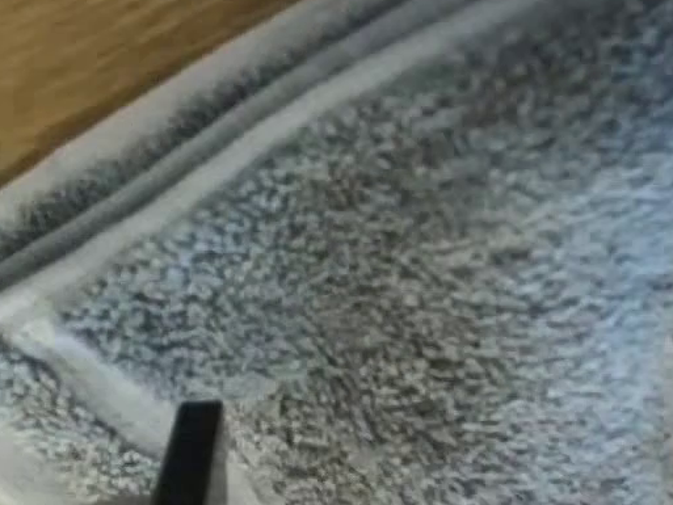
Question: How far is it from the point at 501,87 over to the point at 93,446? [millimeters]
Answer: 104mm.

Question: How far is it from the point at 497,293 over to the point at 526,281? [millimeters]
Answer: 5mm.

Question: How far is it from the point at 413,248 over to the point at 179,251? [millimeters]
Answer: 40mm.

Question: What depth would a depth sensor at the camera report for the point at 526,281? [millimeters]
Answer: 167mm.

